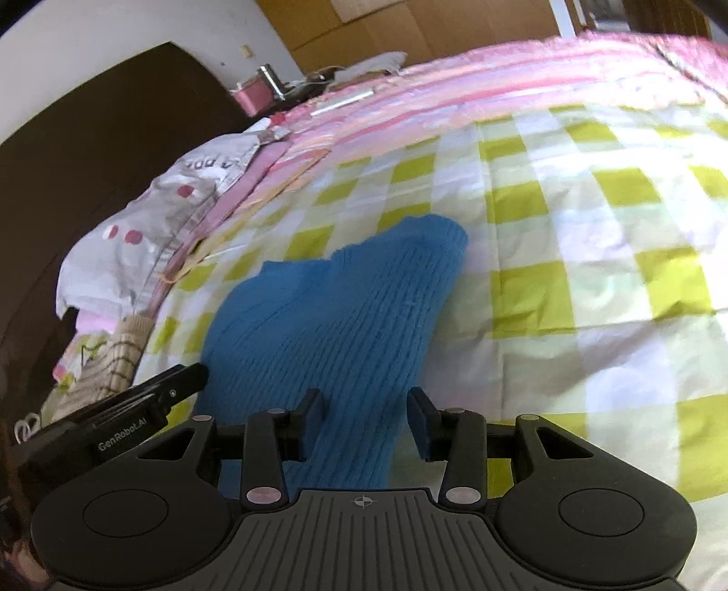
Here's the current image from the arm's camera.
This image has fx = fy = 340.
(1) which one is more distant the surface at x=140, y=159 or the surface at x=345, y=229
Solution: Looks like the surface at x=140, y=159.
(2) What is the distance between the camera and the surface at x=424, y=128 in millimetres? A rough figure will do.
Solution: That's 479 mm.
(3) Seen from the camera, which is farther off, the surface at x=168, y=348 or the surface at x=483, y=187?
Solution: Looks like the surface at x=168, y=348.
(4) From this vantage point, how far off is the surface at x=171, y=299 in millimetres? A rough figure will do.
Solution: Maybe 450 mm.
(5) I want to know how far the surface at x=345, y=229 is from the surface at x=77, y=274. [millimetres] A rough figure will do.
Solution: I'd say 536 mm.
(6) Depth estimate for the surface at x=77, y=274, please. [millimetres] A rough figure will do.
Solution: About 469 mm from the camera.
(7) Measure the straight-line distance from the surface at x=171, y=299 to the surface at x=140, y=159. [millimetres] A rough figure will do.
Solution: Somewhere around 730 mm.
